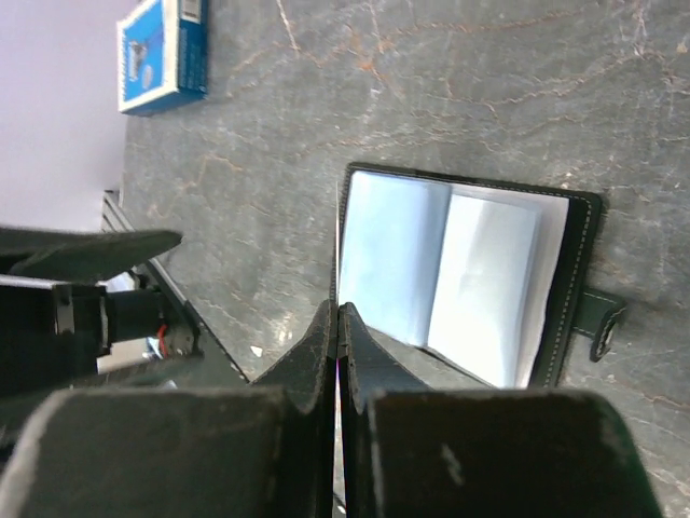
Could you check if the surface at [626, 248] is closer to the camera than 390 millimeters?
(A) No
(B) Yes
B

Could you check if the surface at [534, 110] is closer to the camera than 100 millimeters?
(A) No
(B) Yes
A

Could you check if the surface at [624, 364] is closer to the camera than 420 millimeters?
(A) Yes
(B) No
A

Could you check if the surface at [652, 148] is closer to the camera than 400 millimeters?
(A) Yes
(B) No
A

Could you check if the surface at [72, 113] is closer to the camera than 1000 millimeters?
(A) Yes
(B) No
A

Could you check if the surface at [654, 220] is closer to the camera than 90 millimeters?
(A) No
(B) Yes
A

